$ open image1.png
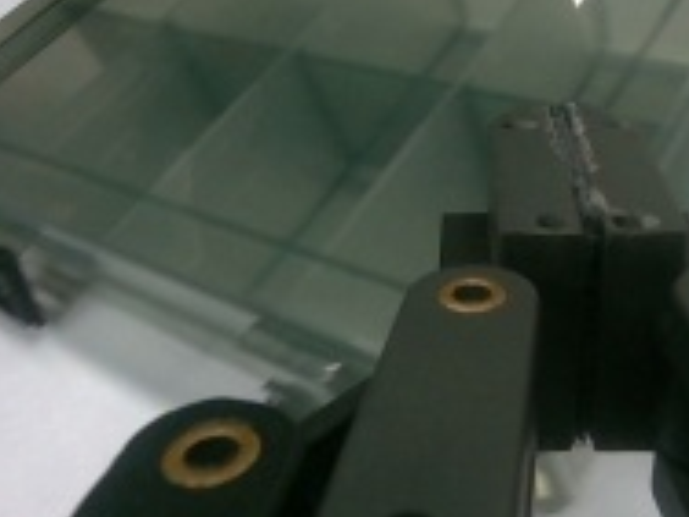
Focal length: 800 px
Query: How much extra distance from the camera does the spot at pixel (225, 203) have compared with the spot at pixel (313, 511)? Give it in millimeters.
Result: 127
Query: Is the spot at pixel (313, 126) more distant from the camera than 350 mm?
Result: No.
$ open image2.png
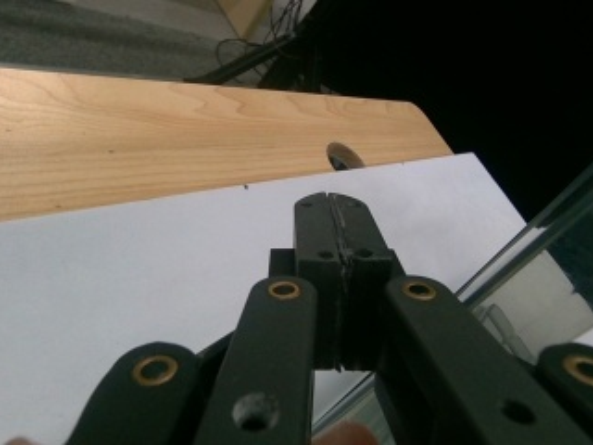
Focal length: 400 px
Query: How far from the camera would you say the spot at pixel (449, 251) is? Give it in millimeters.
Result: 348
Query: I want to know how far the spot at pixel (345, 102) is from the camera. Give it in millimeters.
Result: 431
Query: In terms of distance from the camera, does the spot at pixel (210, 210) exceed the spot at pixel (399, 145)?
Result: No.
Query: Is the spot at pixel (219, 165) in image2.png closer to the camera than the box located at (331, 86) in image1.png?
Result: No.
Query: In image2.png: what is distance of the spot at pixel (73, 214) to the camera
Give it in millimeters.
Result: 165
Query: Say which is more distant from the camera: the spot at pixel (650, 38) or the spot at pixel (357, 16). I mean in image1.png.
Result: spot at pixel (357, 16)
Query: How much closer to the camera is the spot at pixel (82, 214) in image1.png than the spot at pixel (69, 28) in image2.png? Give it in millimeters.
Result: 1019
